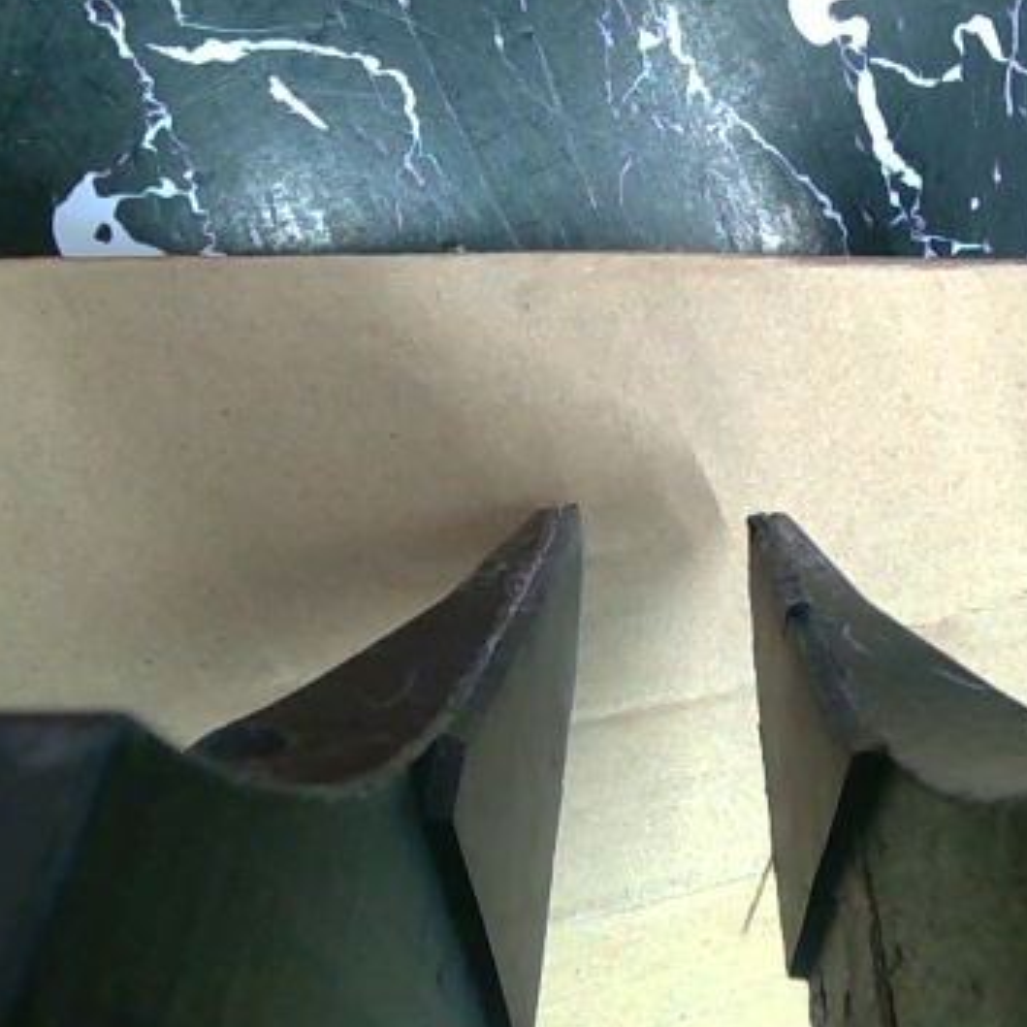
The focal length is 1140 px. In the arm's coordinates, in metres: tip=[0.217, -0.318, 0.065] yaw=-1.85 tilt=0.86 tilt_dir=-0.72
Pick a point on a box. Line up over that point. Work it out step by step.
Box: pixel (149, 487)
Where the gripper would land: (642, 533)
Offset right in the image ≈ -0.061 m
Offset up in the image ≈ 0.011 m
Image right, in the arm's axes = (cos(yaw), sin(yaw)) = (cos(-1.85), sin(-1.85)) = (-0.276, -0.961)
Image up, in the arm's axes = (-sin(yaw), cos(yaw)) = (0.961, -0.276)
Move = offset right * image right + offset up * image up = -0.061 * (-0.276, -0.961) + 0.011 * (0.961, -0.276) = (0.027, 0.056) m
Target = tip + move = (0.217, -0.318) + (0.027, 0.056) = (0.244, -0.262) m
Distance to move = sqrt(0.027^2 + 0.056^2) = 0.062 m
Lined up before the move (within 0.02 m)? 0.062 >= 0.02, so no
